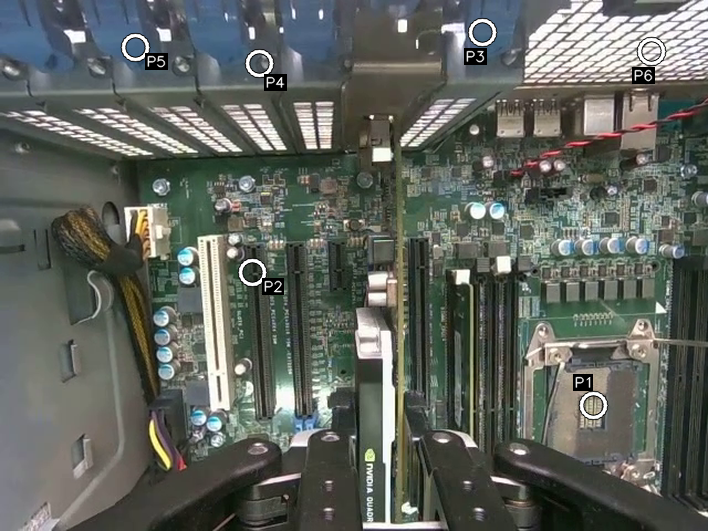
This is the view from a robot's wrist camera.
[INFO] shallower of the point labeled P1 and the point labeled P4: The point labeled P4
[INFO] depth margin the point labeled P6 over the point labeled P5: 2.1 inches
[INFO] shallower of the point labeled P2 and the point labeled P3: The point labeled P3
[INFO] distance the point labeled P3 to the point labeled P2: 6.0 inches
